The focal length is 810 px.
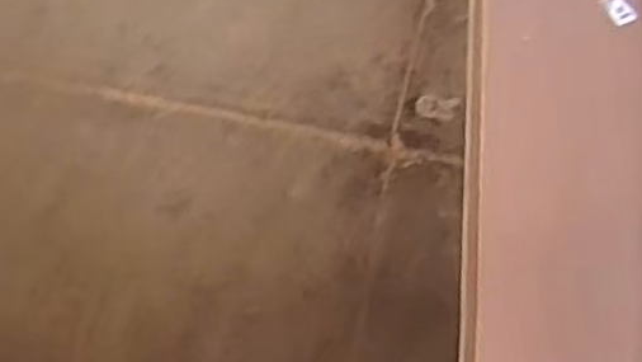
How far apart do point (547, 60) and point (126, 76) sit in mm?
1021

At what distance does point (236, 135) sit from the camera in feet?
6.18

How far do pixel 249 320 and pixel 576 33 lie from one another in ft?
2.75

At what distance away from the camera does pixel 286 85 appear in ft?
6.34

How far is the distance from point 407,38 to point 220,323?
0.83 meters

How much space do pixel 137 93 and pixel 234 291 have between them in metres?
0.58

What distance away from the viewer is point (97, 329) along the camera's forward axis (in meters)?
1.73

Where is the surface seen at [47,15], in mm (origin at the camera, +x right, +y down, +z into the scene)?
(-714, -432, 2074)

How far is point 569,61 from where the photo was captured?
4.714ft

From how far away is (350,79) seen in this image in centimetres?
192.5

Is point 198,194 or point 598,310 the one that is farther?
point 198,194

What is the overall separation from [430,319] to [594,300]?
524 millimetres

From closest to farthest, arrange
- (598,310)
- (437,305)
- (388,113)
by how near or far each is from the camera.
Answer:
(598,310), (437,305), (388,113)

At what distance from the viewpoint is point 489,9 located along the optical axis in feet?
4.87

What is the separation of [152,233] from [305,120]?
437mm

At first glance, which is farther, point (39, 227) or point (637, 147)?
point (39, 227)

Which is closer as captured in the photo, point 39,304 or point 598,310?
point 598,310

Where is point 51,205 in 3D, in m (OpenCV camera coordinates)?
(-0.624, 0.055, 1.820)

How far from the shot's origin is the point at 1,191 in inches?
71.96

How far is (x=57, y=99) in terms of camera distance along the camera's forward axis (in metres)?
1.94

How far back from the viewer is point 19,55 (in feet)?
6.57

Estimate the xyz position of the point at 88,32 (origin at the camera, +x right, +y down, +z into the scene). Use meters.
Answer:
(-0.599, -0.383, 2.049)

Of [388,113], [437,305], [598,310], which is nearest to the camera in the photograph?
[598,310]
